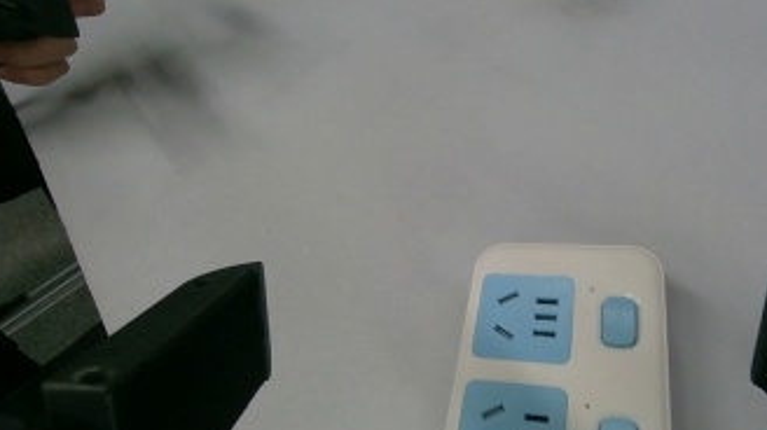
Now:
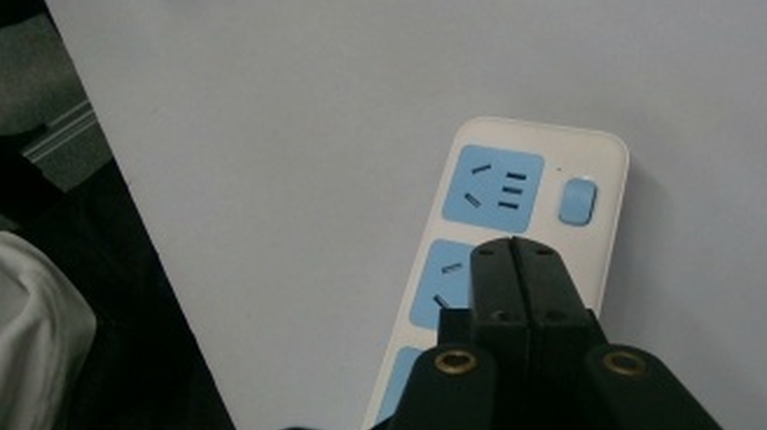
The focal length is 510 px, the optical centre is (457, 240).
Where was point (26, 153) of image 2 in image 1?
[2, 326]
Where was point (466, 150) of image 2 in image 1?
[489, 280]
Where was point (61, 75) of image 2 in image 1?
[48, 245]
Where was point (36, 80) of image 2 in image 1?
[21, 252]
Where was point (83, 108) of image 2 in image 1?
[67, 274]
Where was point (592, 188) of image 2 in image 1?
[632, 305]
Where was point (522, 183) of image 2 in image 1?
[555, 308]
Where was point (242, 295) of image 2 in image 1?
out of view
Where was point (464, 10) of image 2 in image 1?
[461, 145]
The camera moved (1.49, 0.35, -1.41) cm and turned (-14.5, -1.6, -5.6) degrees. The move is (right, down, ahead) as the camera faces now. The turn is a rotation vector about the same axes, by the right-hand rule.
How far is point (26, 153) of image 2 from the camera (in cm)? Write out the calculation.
Same point in image 1: (2, 326)
Lens distortion: small
With the camera's turn undone = (2, 326) rotated by (14.5, 1.6, 5.6) degrees = (27, 153)
Shift in x = 27 - 26 = 1 px, too small to triangulate
Depth by eye ≈ 127.1 cm
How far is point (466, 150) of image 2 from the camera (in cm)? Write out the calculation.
Same point in image 1: (489, 280)
Lens distortion: small
With the camera's turn undone = (489, 280) rotated by (14.5, 1.6, 5.6) degrees = (506, 154)
Shift in x = 506 - 466 = 40 px
Pixels from centre = 506 - 457 = 49 px
Depth = (focal length * move right - pixels from centre * move ahead) / shift = (510 * 1.49 - 49 * (-1.41)) / 40 = (759.9 - (-69.09)) / 40 = 828.99 / 40 = 20.7 cm
